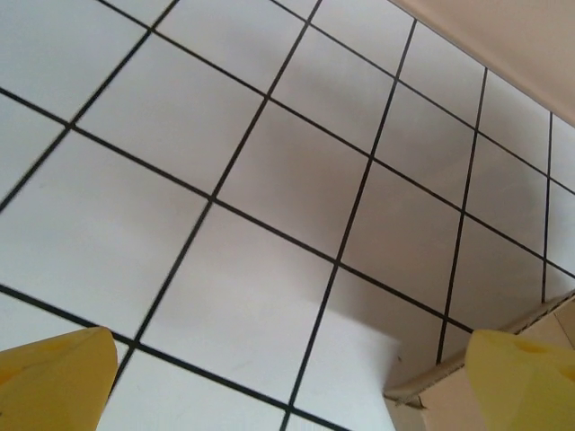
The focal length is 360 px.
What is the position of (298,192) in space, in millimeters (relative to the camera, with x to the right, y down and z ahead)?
(10, -19, 265)

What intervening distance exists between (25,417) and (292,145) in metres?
0.238

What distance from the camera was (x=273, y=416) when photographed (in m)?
0.211

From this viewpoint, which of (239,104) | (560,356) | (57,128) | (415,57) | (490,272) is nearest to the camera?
(560,356)

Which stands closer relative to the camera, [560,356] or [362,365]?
[560,356]

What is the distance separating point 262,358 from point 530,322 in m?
0.227

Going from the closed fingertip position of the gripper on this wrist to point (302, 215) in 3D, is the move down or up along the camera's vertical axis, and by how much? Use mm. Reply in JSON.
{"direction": "up", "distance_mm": 35}

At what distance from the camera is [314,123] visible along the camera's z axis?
0.292 metres

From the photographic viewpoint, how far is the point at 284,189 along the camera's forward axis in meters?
0.262

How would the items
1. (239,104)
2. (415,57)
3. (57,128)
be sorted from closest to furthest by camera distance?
(57,128), (239,104), (415,57)

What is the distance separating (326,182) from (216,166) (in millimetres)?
86

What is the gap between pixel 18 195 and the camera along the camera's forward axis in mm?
201

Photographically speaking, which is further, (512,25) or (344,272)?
(512,25)

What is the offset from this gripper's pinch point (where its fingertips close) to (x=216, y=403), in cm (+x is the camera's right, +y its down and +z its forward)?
(-4.1, 7.3, 10.9)

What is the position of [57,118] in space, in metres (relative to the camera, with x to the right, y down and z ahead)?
(-0.145, -0.062, 0.222)

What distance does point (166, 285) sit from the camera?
0.701 ft

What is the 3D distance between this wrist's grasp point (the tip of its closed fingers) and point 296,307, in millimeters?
146

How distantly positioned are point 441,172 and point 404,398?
0.196m

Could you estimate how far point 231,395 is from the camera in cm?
20.6

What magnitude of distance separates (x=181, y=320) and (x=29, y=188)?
11.7 centimetres

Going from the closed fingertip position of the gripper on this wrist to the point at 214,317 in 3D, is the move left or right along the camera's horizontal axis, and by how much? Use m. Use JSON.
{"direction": "left", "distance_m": 0.045}

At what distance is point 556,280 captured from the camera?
1.087 feet

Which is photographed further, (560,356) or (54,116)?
(54,116)

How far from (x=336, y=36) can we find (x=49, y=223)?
11.20 inches

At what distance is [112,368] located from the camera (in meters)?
0.094

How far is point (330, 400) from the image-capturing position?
22.5 centimetres

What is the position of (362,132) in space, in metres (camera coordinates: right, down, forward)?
(0.066, -0.073, 0.306)
